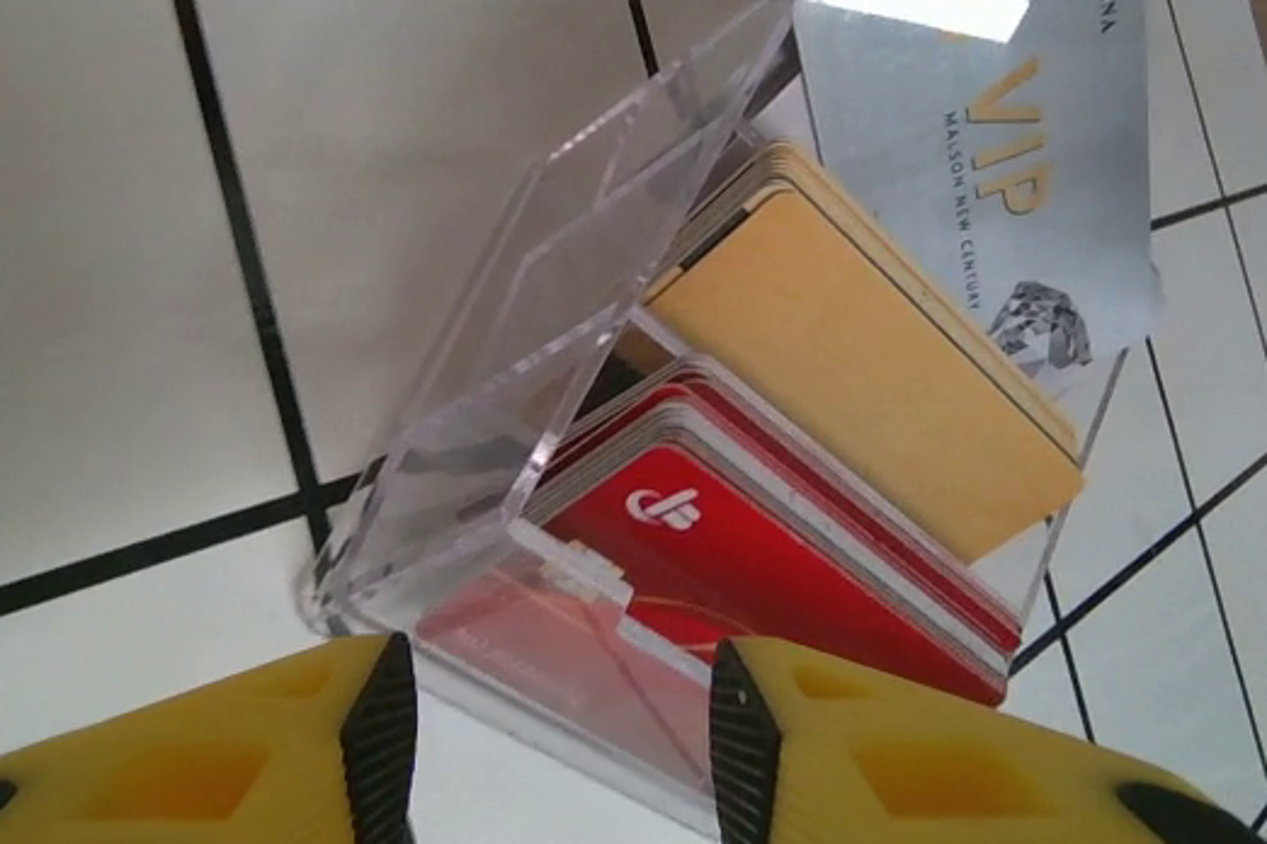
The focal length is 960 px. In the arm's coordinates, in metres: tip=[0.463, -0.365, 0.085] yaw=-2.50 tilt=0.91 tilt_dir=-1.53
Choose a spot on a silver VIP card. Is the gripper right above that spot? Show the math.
Silver VIP card: pixel (991, 134)
Going straight down, the gripper lands at: (297, 641)
Error right in the picture: about 0.082 m
Error up in the picture: about 0.080 m
Picture right, in the arm's axes = (cos(yaw), sin(yaw)) = (cos(-2.50), sin(-2.50)) = (-0.801, -0.598)
Picture up, in the arm's axes = (-sin(yaw), cos(yaw)) = (0.598, -0.801)
Move = error right * picture right + error up * picture up = 0.082 * (-0.801, -0.598) + 0.080 * (0.598, -0.801) = (-0.018, -0.113) m
New position = tip + move = (0.463, -0.365) + (-0.018, -0.113) = (0.445, -0.478) m
Length of the move = sqrt((-0.018)^2 + (-0.113)^2) = 0.114 m
Lined up (within 0.02 m)? 0.114 >= 0.02, so no
